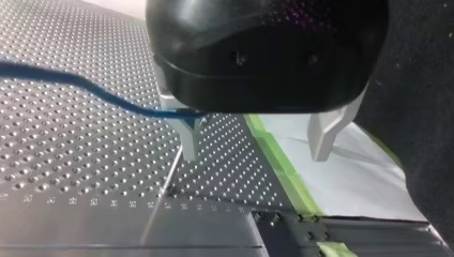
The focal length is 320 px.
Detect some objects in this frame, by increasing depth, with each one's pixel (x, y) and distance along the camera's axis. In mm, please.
green tape: [294, 187]; 520 mm
white paper sheet: [359, 178]; 654 mm
green tape: [380, 144]; 866 mm

